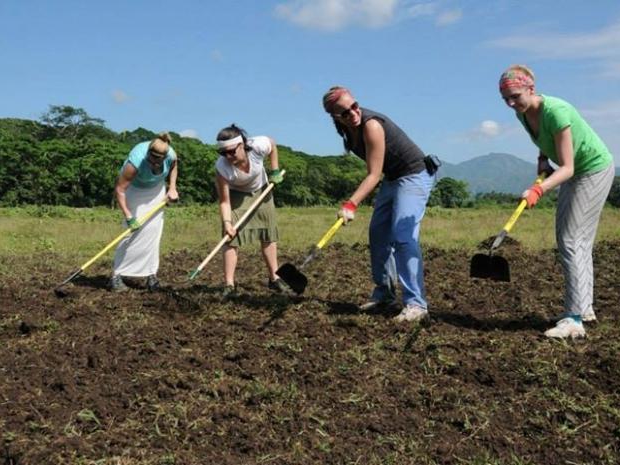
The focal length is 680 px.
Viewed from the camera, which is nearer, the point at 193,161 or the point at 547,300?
the point at 547,300

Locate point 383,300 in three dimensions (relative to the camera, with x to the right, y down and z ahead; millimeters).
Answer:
(596, 552, 5505)

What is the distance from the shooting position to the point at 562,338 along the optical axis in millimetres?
4503

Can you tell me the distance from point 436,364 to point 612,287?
302cm

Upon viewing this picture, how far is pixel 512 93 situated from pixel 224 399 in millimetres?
2536

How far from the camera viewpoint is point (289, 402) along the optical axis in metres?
3.64

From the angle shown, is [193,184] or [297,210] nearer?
[297,210]

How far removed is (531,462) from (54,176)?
4602 cm

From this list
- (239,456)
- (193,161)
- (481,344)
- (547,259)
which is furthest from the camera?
(193,161)

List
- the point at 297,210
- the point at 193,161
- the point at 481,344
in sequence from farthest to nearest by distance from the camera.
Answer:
the point at 193,161 → the point at 297,210 → the point at 481,344

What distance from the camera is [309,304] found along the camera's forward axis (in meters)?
5.75

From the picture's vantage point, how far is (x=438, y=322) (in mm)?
5080

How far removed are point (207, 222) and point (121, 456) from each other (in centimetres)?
1311

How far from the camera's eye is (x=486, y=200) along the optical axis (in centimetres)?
4378

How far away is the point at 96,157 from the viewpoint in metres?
45.7

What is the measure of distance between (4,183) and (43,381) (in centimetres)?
4415

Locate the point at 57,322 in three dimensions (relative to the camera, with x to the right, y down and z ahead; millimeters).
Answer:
(-1951, 696, 5209)

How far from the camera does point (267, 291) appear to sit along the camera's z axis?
6522mm

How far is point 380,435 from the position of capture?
327 cm

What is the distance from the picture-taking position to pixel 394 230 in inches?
196

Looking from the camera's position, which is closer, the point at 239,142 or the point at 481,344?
the point at 481,344

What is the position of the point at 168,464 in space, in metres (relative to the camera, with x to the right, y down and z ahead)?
(-0.63, 1.03, 3.01)

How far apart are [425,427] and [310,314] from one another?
2156mm
